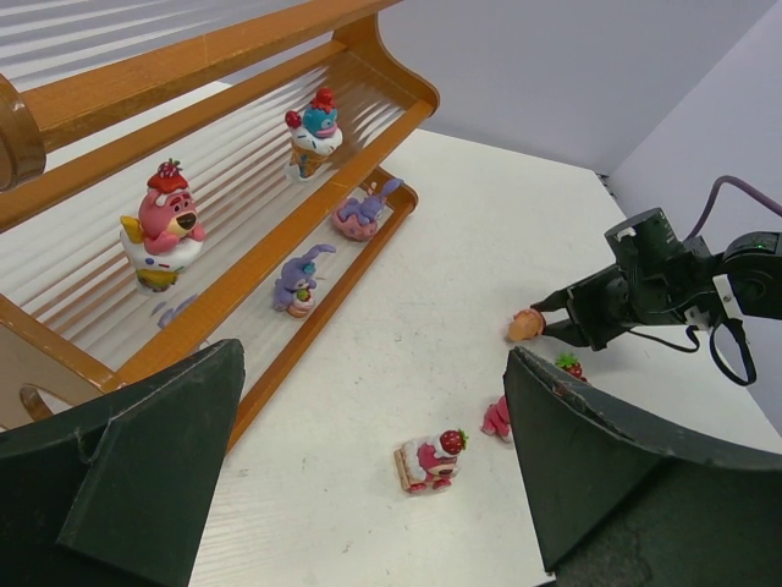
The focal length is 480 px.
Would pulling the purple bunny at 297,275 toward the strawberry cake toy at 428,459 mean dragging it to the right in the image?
yes
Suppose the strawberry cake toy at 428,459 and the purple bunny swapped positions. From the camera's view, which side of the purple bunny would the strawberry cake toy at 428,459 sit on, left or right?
left
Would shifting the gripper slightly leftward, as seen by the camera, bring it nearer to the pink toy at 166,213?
yes
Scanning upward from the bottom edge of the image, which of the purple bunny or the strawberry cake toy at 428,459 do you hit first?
the strawberry cake toy
